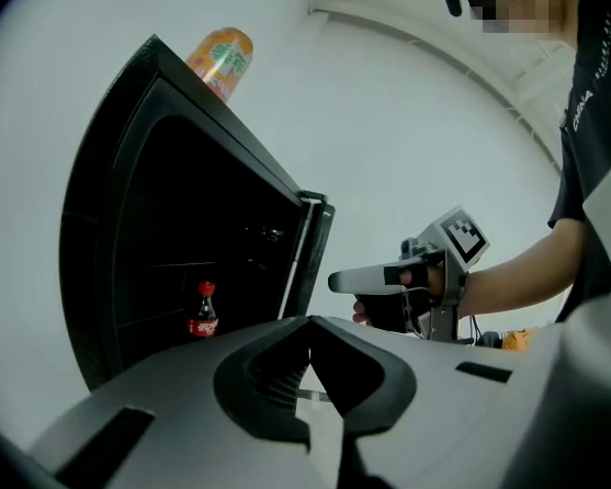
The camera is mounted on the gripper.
Give me the depth of the point at x=318, y=214. (in cm) No need to be exact. Leave out the unit.
=> 37
Seen from the camera, which is farther off, the point at x=398, y=135 or the point at x=207, y=334?
=> point at x=398, y=135
Measure how far the point at x=454, y=294 and the point at x=339, y=112 are from each other. (in cm) No need to be exact. Leave out the unit.
=> 91
